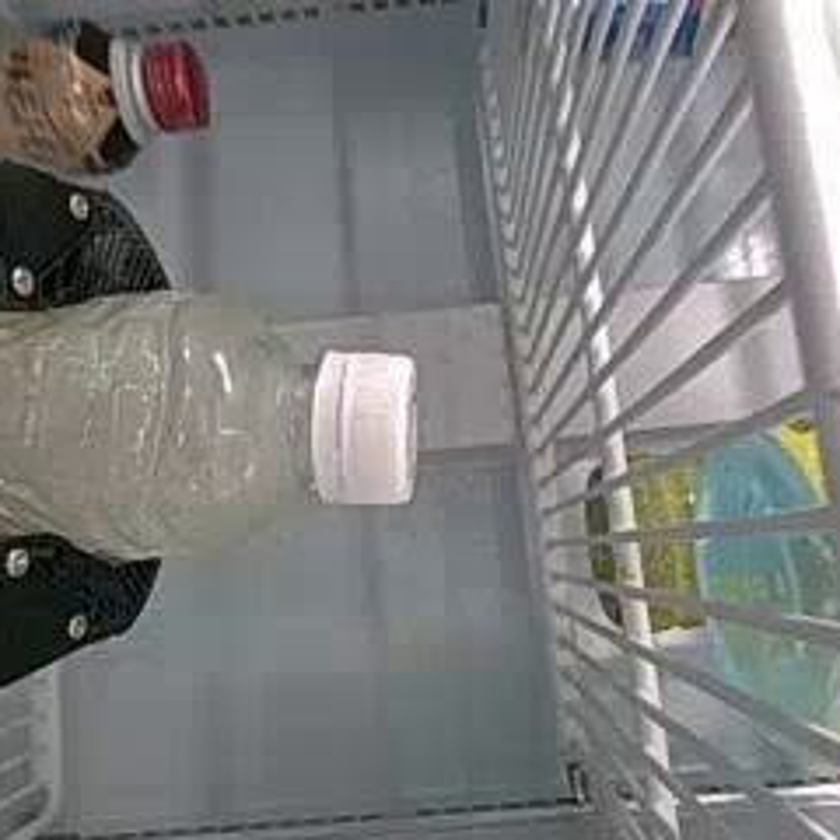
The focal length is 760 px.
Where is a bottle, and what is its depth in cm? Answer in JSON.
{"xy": [117, 421], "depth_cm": 13.1}
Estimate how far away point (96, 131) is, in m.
0.317
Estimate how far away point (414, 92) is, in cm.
48.8
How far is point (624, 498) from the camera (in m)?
0.250
